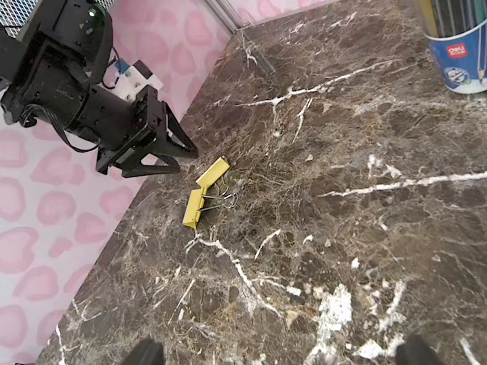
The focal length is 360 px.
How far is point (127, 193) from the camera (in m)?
0.712
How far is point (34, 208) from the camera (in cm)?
61.1
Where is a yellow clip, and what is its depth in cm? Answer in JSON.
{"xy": [196, 201], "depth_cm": 50.6}
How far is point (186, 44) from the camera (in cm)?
77.7
